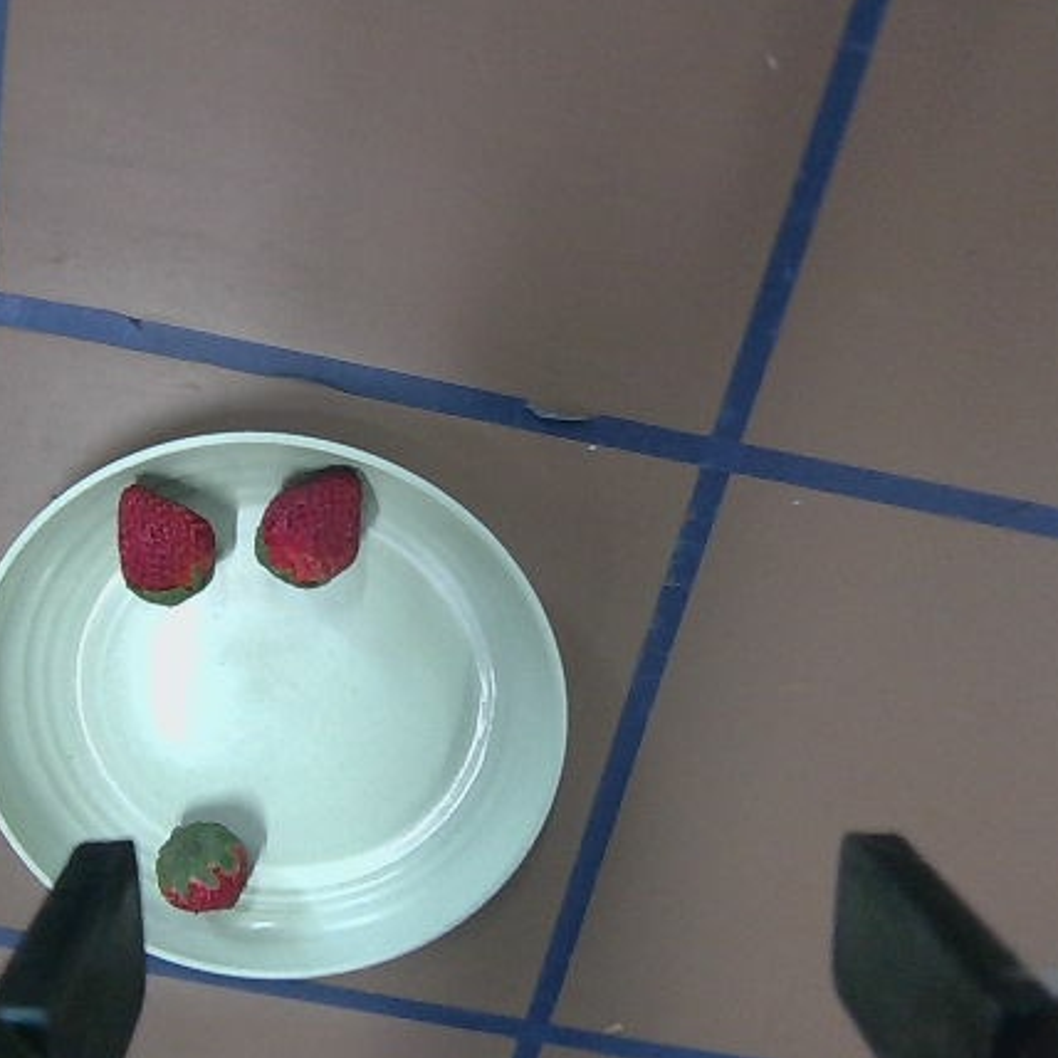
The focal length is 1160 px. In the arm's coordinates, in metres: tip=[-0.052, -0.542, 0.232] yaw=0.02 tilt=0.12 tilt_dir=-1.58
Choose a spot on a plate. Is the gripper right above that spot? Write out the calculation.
Plate: at (507, 732)
Going straight down, the gripper lands at: (455, 474)
Offset right in the picture ≈ 0.017 m
Offset up in the picture ≈ -0.085 m
Picture right, in the arm's axes = (cos(yaw), sin(yaw)) = (cos(0.02), sin(0.02)) = (1.000, 0.020)
Picture up, in the arm's axes = (-sin(yaw), cos(yaw)) = (-0.020, 1.000)
Move = offset right * picture right + offset up * picture up = 0.017 * (1.000, 0.020) + (-0.085) * (-0.020, 1.000) = (0.019, -0.085) m
New position = tip + move = (-0.052, -0.542) + (0.019, -0.085) = (-0.033, -0.627) m
Distance to move = sqrt(0.019^2 + (-0.085)^2) = 0.087 m
Lined up (within 0.02 m)? 0.087 >= 0.02, so no
